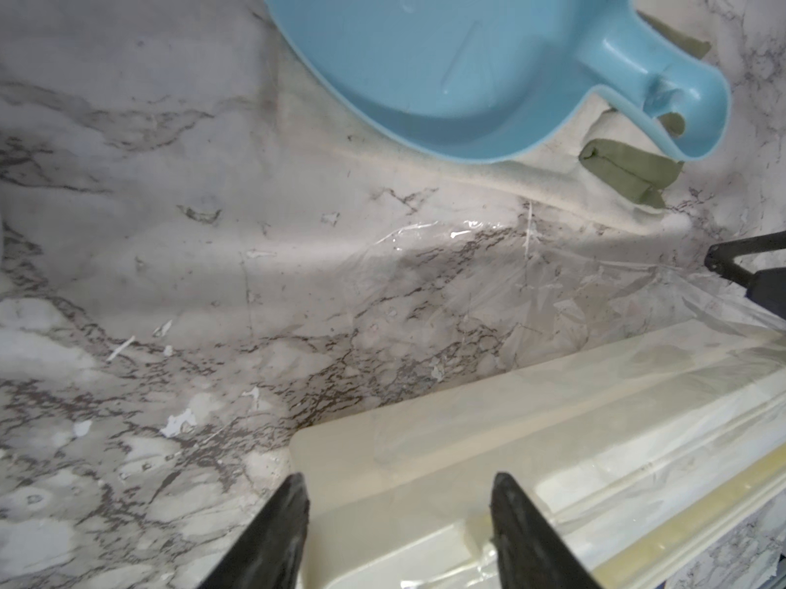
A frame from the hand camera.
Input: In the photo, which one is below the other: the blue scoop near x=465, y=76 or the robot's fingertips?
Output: The robot's fingertips appear below the blue scoop near x=465, y=76 in the photo.
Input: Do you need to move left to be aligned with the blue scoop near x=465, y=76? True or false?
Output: false
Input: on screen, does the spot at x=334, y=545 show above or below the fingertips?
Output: The spot at x=334, y=545 appears below the fingertips in the photo.
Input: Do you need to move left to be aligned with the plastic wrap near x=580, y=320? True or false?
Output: false
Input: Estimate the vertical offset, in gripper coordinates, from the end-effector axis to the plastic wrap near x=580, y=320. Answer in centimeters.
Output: Move the gripper 2.5 cm down.
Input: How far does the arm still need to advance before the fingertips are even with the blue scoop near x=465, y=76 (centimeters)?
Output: Around 10.9 cm forward.
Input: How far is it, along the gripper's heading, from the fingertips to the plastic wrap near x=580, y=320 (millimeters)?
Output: About 133 mm.
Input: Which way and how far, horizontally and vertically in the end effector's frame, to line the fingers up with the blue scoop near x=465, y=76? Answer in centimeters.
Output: You'd move 3.2 cm right and 10.5 cm up.
